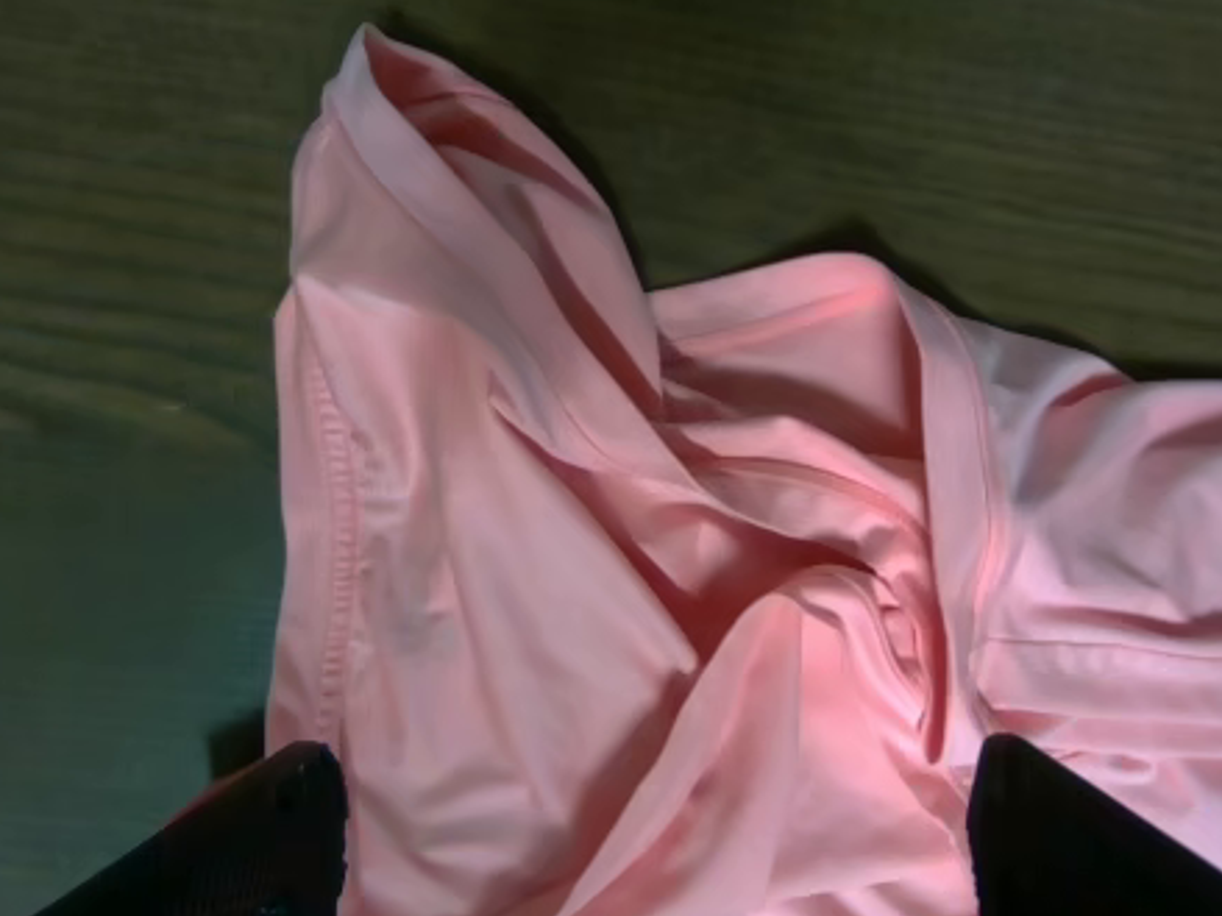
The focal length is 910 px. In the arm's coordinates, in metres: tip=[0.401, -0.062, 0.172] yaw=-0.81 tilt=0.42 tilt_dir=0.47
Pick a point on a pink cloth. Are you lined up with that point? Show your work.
Pink cloth: at (752, 530)
Spot straight below the gripper: (564, 554)
Offset right in the picture ≈ 0.054 m
Offset up in the picture ≈ 0.006 m
Picture right, in the arm's axes = (cos(yaw), sin(yaw)) = (cos(-0.81), sin(-0.81)) = (0.689, -0.724)
Picture up, in the arm's axes = (-sin(yaw), cos(yaw)) = (0.724, 0.689)
Move = offset right × picture right + offset up × picture up = 0.054 × (0.689, -0.724) + 0.006 × (0.724, 0.689) = (0.042, -0.035) m
Target = tip + move = (0.401, -0.062) + (0.042, -0.035) = (0.443, -0.097) m
Distance to move = √(0.042² + (-0.035)²) = 0.055 m
Lined up (within 0.02 m)? 0.055 ≥ 0.02, so no
